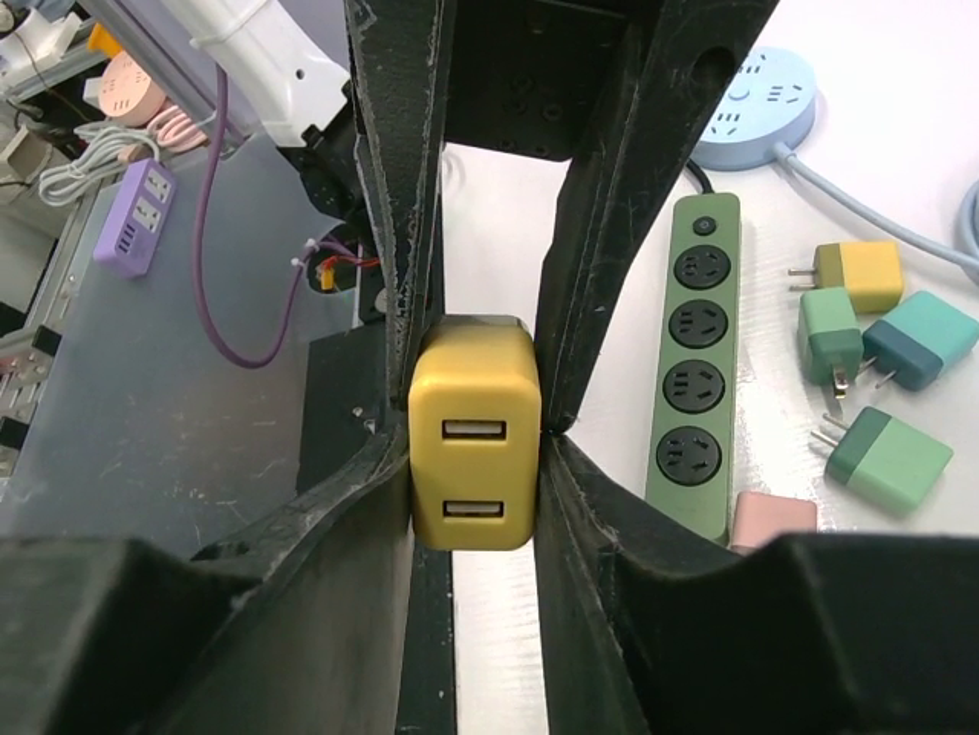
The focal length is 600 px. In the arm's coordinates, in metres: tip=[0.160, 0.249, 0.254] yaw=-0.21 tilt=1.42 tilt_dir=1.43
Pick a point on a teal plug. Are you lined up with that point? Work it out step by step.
Teal plug: pixel (923, 336)
Where the gripper would land if lowered vertically: (475, 437)
Offset right in the image ≈ 0.180 m
Offset up in the image ≈ 0.125 m
Image right, in the arm's axes = (cos(yaw), sin(yaw)) = (cos(-0.21), sin(-0.21)) = (0.978, -0.208)
Image up, in the arm's axes = (-sin(yaw), cos(yaw)) = (0.208, 0.978)
Move = offset right × image right + offset up × image up = 0.180 × (0.978, -0.208) + 0.125 × (0.208, 0.978) = (0.202, 0.085) m
Goal = tip + move = (0.160, 0.249) + (0.202, 0.085) = (0.362, 0.334) m
Distance to move = √(0.202² + 0.085²) = 0.219 m
Lined up (within 0.02 m)? 0.219 ≥ 0.02, so no
